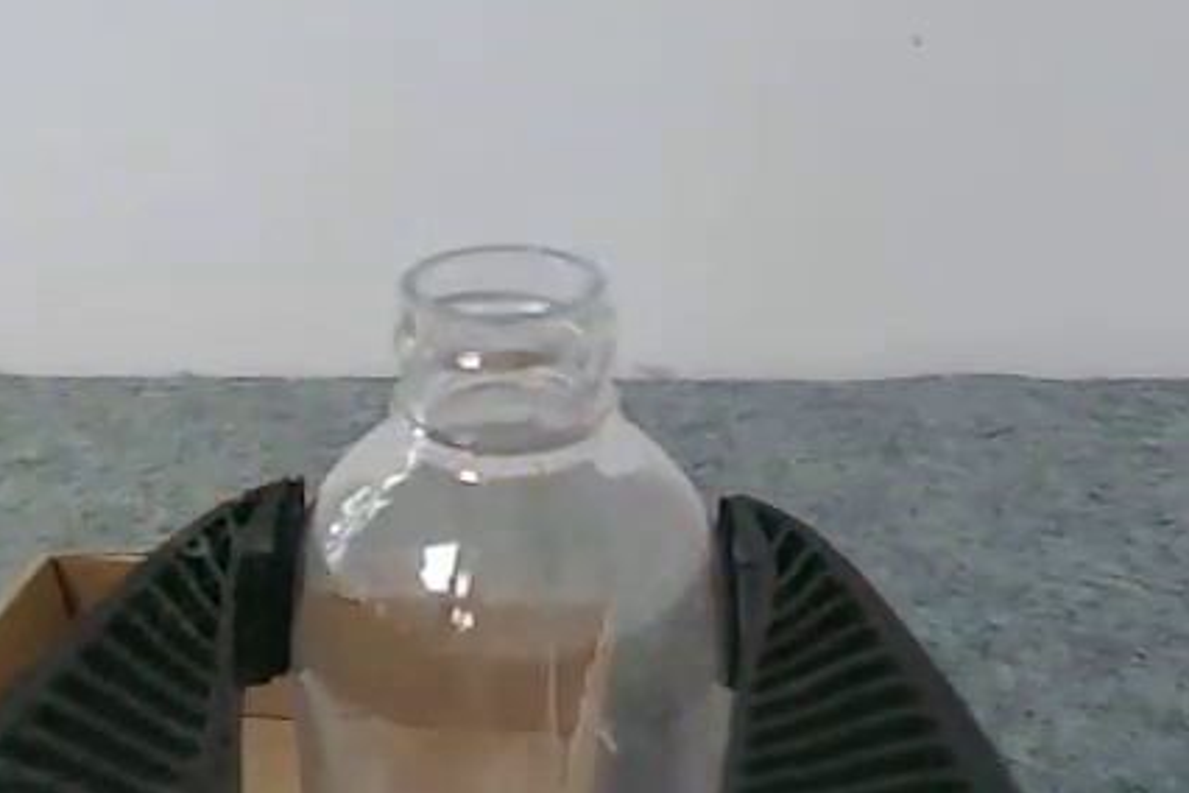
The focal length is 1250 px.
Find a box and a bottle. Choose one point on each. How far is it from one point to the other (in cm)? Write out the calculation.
Box: at (32, 612), depth ≈ 32.2 cm
Bottle: at (517, 707), depth ≈ 11.2 cm
Offset across the image ≈ 13.2 cm
Depth offset = 32.2 - 11.2 = 21.0 cm
Total distance = √(offset across the image² + depth offset²) = √(13.2² + 21.0²) = 24.8 cm
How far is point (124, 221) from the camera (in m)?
0.517
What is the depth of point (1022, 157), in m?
0.455
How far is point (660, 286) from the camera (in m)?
0.496
